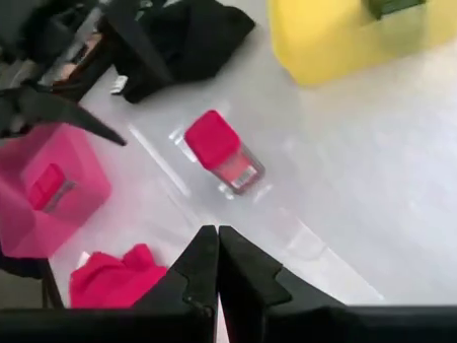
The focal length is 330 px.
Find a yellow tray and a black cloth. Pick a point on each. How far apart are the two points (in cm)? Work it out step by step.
Yellow tray: at (331, 41), depth ≈ 33.5 cm
Black cloth: at (197, 29), depth ≈ 45.1 cm
Offset across the image ≈ 15.0 cm
Depth offset = 45.1 - 33.5 = 11.6 cm
Distance = sqrt(offset across the image^2 + depth offset^2) = sqrt(15.0^2 + 11.6^2) = 19.0 cm
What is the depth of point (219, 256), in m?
0.084
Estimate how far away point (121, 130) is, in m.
0.565
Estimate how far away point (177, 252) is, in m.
0.414
